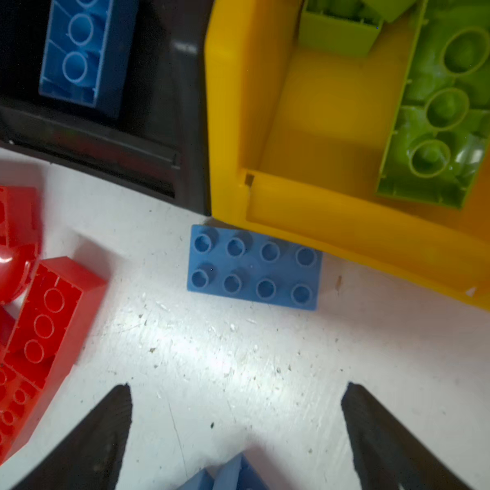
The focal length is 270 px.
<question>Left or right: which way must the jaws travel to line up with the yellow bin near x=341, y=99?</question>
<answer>right</answer>
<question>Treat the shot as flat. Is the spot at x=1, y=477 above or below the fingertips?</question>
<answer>below</answer>
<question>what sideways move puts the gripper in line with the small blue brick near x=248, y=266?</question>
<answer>right by 0.006 m</answer>
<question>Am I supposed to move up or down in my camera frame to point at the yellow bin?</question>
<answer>up</answer>
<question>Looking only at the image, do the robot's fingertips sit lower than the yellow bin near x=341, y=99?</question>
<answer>yes</answer>
